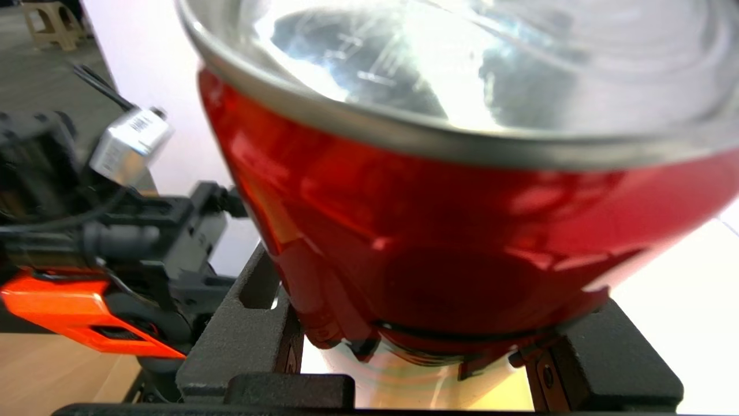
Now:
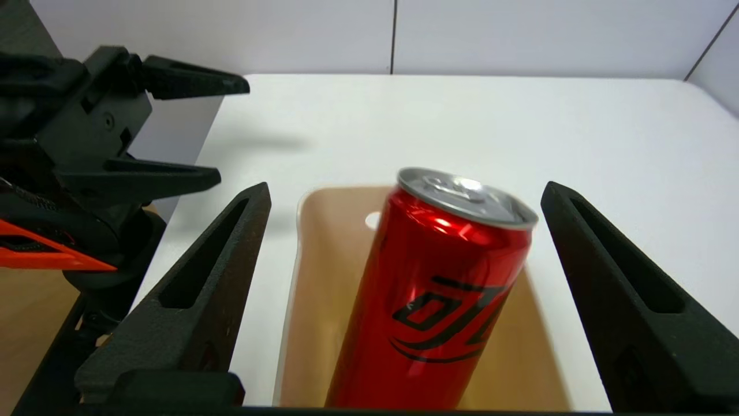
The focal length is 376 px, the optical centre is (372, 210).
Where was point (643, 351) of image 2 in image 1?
on the gripper
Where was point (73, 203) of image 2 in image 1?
[172, 307]
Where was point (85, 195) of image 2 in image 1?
[187, 303]
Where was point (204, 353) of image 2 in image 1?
on the gripper
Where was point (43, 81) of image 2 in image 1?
[167, 216]
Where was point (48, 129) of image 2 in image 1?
[169, 253]
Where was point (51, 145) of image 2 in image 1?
[169, 265]
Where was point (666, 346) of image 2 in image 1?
on the gripper
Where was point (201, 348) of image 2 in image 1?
on the gripper
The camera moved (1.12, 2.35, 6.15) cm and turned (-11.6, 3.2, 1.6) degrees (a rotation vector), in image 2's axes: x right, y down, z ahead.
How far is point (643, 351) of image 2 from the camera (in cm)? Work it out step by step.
Match in image 1: it moves with the camera, so can't triangulate
Depth by eye ≈ 7.0 cm
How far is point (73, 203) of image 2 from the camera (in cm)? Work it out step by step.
Match in image 1: (172, 307)
Lens distortion: small
With the camera's turn undone = (172, 307) rotated by (11.6, -3.2, -1.6) degrees = (153, 236)
Parallax in x = 153 − 73 = 80 px
Pixels from centre = 153 − 372 = -219 px
Depth = (focal length × move right − pixels from centre × move ahead) / parallax = (376 × 1.12 − (-219) × 6.15) / 80 = (421.12 − (-1346.85)) / 80 = 1767.97 / 80 = 22.1 cm
